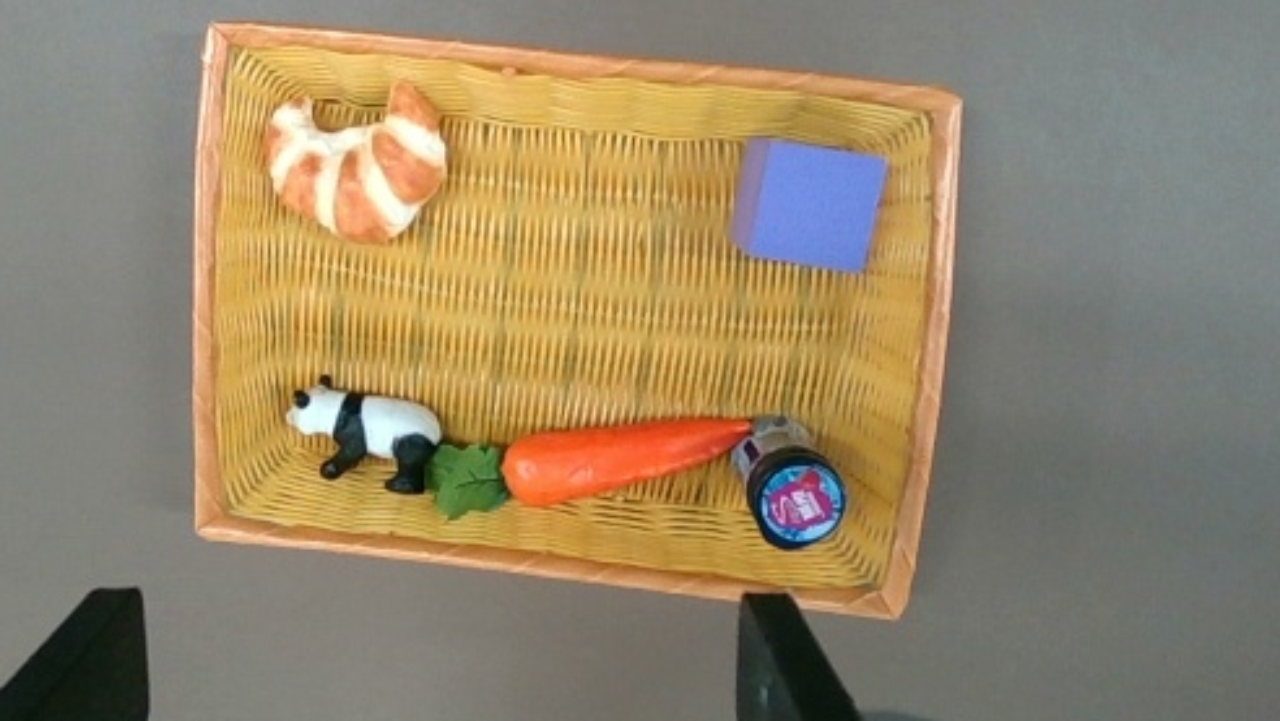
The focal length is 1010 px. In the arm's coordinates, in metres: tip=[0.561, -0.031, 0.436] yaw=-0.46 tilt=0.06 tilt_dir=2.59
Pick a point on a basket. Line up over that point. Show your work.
Basket: at (568, 287)
Where the gripper would land: (535, 316)
Offset right in the picture ≈ 0.019 m
Offset up in the picture ≈ 0.017 m
Picture right, in the arm's axes = (cos(yaw), sin(yaw)) = (cos(-0.46), sin(-0.46)) = (0.896, -0.444)
Picture up, in the arm's axes = (-sin(yaw), cos(yaw)) = (0.444, 0.896)
Move = offset right · picture right + offset up · picture up = 0.019 · (0.896, -0.444) + 0.017 · (0.444, 0.896) = (0.025, 0.007) m
Goal = tip + move = (0.561, -0.031) + (0.025, 0.007) = (0.586, -0.024) m
Distance to move = √(0.025² + 0.007²) = 0.026 m
Already lined up (within 0.02 m)? 0.026 ≥ 0.02, so no
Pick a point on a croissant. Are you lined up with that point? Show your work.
Croissant: at (360, 180)
Where the gripper would land: (535, 316)
Offset right in the picture ≈ -0.093 m
Offset up in the picture ≈ 0.081 m
Picture right, in the arm's axes = (cos(yaw), sin(yaw)) = (cos(-0.46), sin(-0.46)) = (0.896, -0.444)
Picture up, in the arm's axes = (-sin(yaw), cos(yaw)) = (0.444, 0.896)
Move = offset right · picture right + offset up · picture up = -0.093 · (0.896, -0.444) + 0.081 · (0.444, 0.896) = (-0.047, 0.114) m
Goal = tip + move = (0.561, -0.031) + (-0.047, 0.114) = (0.514, 0.083) m
Distance to move = √((-0.047)² + 0.114²) = 0.123 m
Lined up (within 0.02 m)? 0.123 ≥ 0.02, so no
